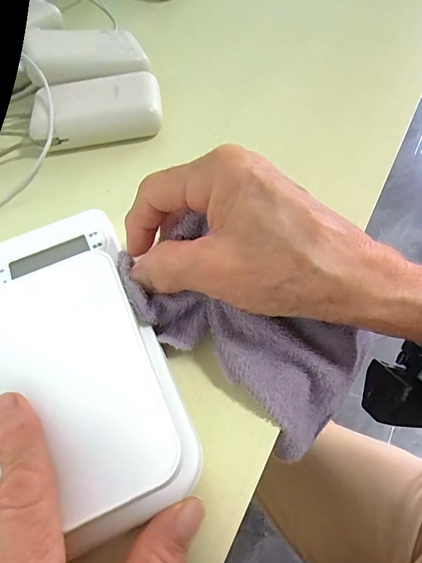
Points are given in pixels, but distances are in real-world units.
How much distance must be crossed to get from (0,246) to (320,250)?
196mm

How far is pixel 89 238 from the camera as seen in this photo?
241 millimetres

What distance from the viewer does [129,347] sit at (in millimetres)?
180

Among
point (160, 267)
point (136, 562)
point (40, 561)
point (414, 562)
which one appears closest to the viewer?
point (40, 561)

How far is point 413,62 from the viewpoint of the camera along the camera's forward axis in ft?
2.501

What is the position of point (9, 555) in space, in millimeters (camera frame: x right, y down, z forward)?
(-65, 88, 126)

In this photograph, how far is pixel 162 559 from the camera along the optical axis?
0.482 feet

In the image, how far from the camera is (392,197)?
4.181 feet

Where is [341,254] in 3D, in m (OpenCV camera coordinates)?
(0.053, -0.011, 0.160)

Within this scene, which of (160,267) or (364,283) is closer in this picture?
(364,283)

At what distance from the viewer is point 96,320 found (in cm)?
19.2

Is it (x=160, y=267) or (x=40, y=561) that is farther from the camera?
(x=160, y=267)

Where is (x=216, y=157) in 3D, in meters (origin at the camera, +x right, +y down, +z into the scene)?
(0.003, -0.053, 0.168)

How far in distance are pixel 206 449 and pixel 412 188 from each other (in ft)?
4.450

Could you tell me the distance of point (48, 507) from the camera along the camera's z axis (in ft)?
0.458

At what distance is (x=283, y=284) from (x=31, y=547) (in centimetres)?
12.8

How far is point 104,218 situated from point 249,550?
2.448 feet

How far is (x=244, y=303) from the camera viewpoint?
0.173 metres

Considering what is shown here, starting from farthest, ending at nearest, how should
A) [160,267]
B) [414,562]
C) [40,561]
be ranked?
[414,562] → [160,267] → [40,561]

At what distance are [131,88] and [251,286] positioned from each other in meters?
0.227

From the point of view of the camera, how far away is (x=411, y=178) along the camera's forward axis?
1313mm

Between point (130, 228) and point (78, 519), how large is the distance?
131mm

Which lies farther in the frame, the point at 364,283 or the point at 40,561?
the point at 364,283
